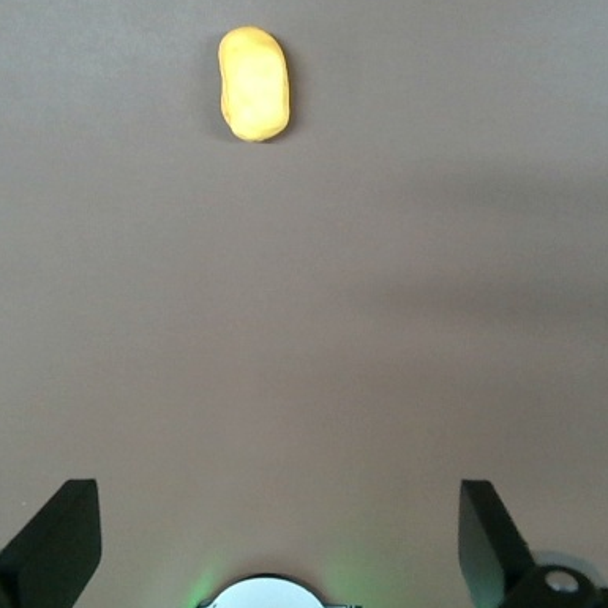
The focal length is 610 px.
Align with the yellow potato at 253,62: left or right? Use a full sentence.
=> To reach the yellow potato at 253,62, the hand has to go left.
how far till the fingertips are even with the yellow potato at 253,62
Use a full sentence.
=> The forward offset of the yellow potato at 253,62 from the gripper's fingertips along the tool axis is 0.349 meters.
